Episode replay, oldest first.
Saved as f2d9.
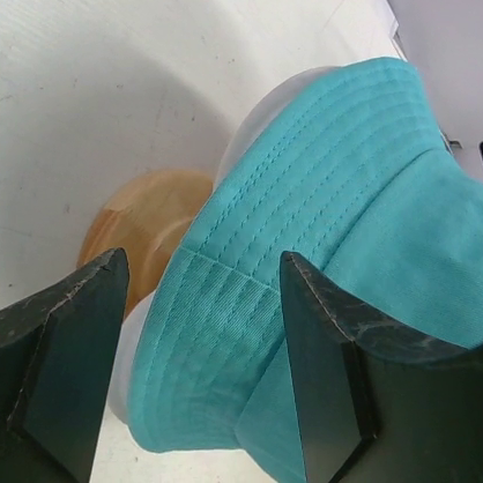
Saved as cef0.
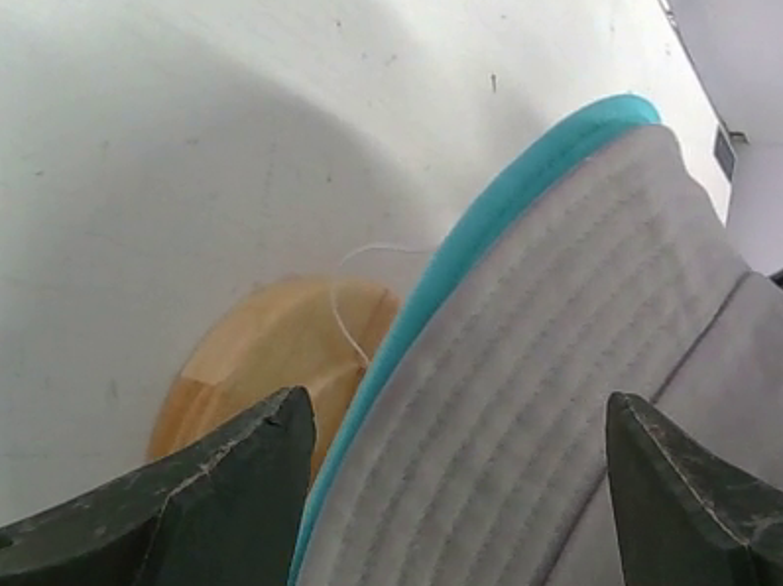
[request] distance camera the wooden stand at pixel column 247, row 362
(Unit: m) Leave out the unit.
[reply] 0.259
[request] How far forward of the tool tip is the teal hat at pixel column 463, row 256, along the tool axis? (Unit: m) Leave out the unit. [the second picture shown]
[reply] 0.043
